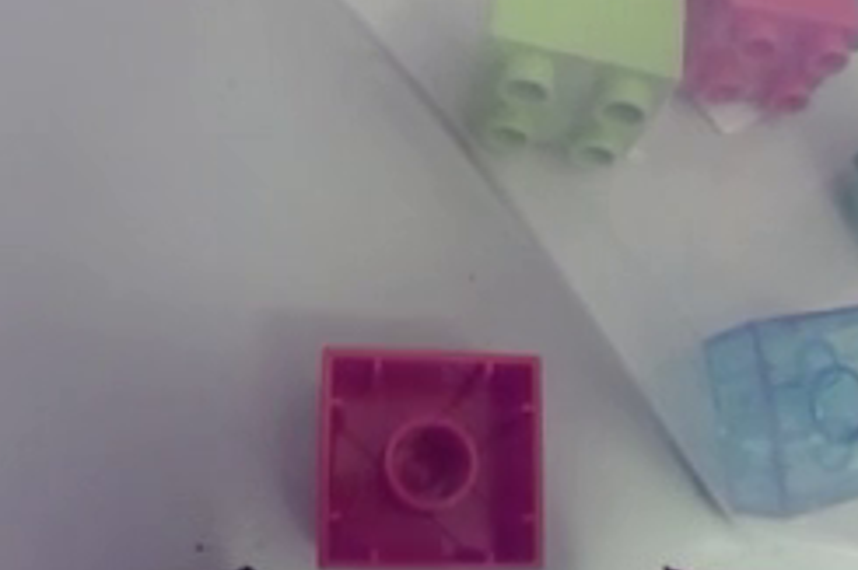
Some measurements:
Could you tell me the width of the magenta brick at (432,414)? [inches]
I'd say 1.2 in.

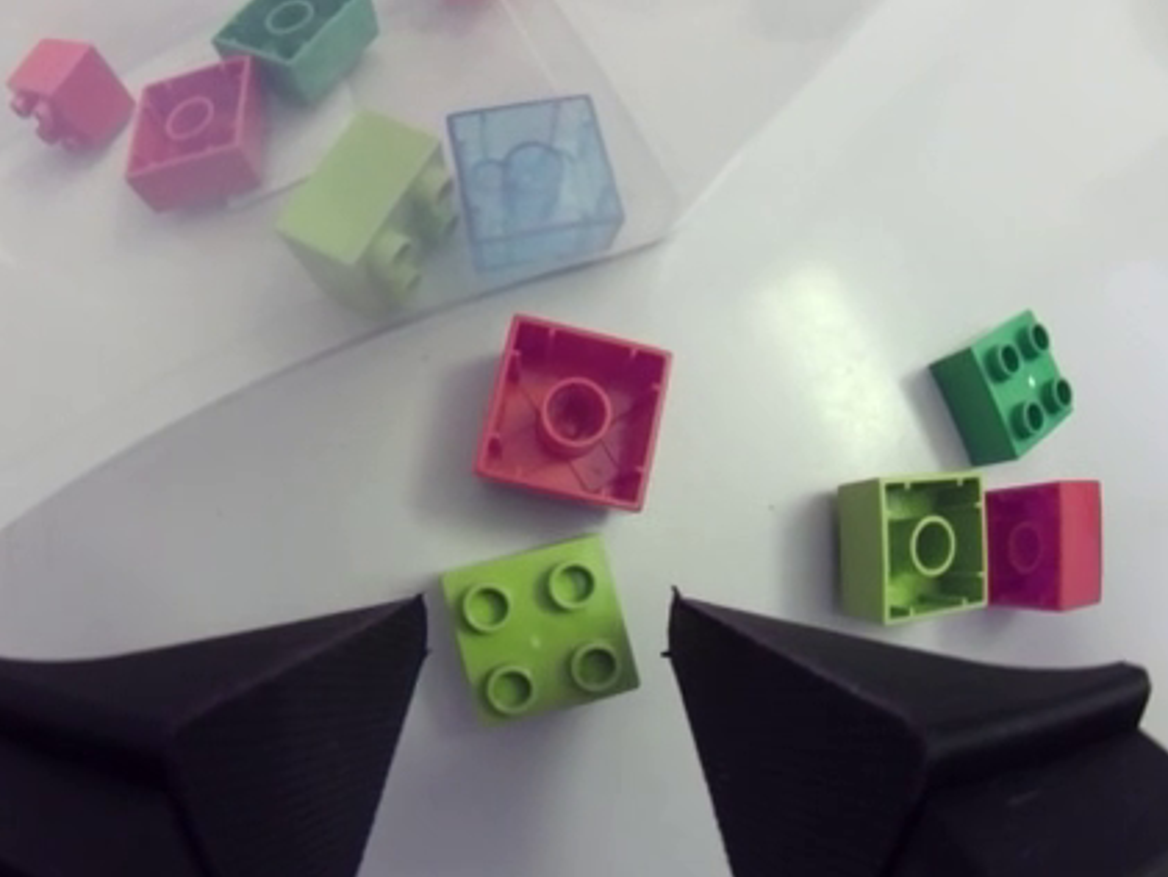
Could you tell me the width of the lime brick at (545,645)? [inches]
I'd say 1.2 in.

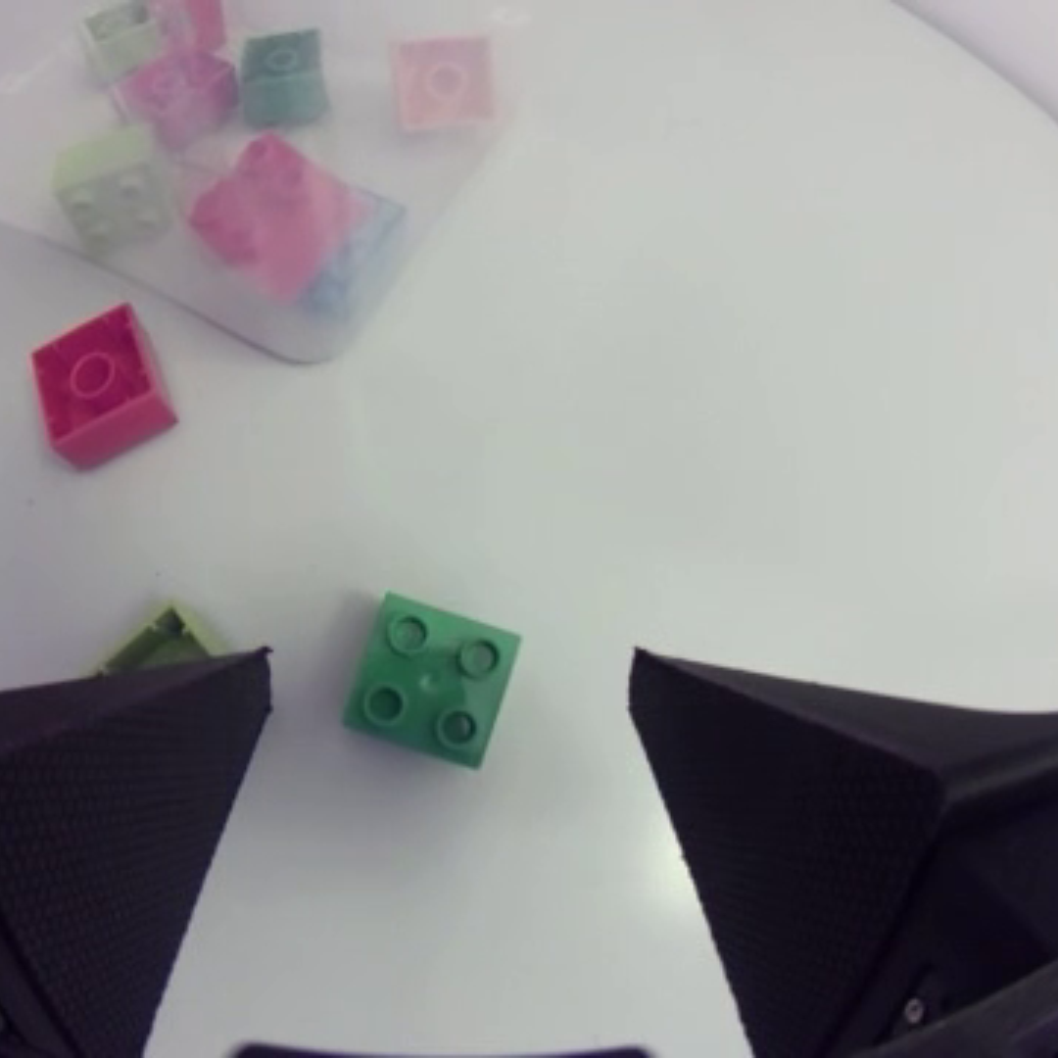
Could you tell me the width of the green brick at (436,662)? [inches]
I'd say 1.2 in.

